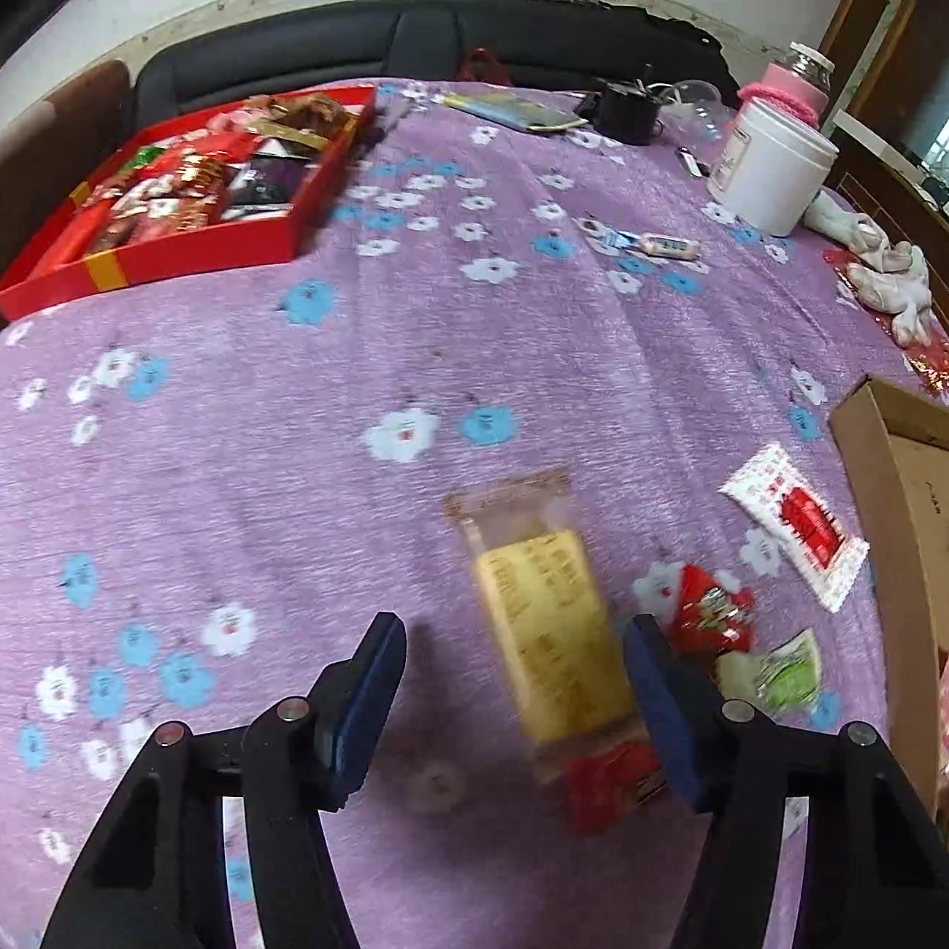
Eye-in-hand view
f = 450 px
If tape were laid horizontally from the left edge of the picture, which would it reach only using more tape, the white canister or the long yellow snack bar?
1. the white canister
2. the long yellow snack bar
1
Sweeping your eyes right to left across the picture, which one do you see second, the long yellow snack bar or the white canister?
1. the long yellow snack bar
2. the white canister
1
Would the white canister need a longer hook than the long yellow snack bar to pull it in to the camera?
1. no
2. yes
2
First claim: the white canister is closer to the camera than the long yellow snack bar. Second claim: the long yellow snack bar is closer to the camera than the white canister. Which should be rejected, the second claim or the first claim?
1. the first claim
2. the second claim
1
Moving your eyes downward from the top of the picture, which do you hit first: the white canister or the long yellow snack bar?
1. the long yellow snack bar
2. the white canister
2
